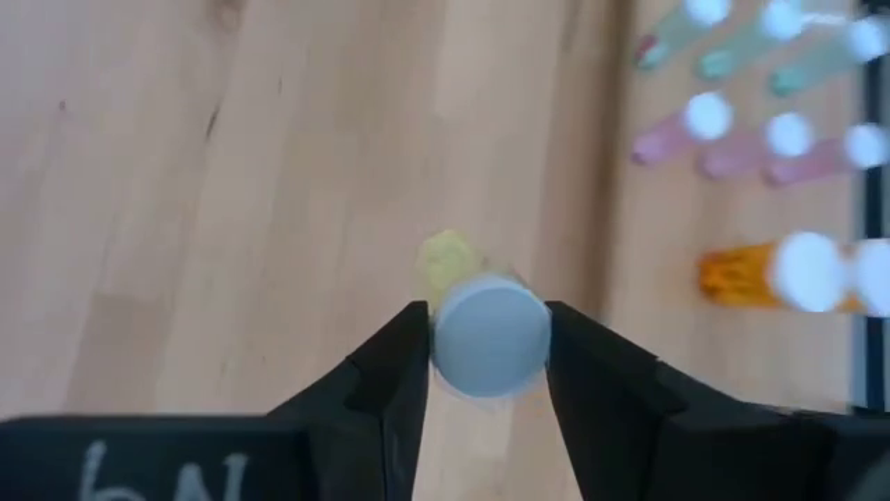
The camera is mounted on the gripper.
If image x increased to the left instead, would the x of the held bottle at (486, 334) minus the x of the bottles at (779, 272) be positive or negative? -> positive
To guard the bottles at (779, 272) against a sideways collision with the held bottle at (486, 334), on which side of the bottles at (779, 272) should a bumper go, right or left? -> left
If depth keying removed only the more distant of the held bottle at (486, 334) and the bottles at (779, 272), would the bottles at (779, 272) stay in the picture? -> no
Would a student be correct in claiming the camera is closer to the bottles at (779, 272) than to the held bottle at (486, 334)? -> no
